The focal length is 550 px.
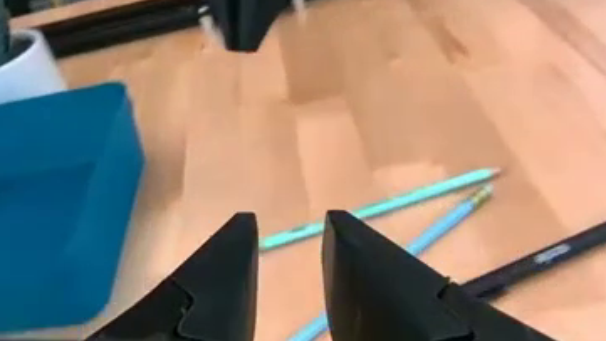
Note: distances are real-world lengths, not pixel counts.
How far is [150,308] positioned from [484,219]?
0.312 m

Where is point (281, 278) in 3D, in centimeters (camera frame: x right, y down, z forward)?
(-1.4, 6.5, 33.7)

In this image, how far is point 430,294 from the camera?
0.240 feet

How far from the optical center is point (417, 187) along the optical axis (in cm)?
37.6

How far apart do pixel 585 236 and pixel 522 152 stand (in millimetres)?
84

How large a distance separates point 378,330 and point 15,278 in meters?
0.287

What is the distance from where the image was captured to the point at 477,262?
325 mm

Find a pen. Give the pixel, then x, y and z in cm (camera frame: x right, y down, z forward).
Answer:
(558, 251), at (13.7, 4.3, 31.2)

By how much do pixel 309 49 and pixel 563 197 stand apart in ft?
0.918

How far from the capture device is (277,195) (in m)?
0.392

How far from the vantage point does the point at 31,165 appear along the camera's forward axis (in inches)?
18.00

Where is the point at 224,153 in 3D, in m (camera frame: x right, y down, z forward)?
(-0.065, -0.014, 0.437)

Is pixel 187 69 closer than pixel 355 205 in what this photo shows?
No

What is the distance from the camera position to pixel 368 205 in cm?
37.0

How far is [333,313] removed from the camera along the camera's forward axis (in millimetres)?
97

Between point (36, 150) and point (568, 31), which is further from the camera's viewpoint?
point (568, 31)

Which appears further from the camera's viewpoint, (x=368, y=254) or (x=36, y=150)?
(x=36, y=150)

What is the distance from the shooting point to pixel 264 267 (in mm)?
345
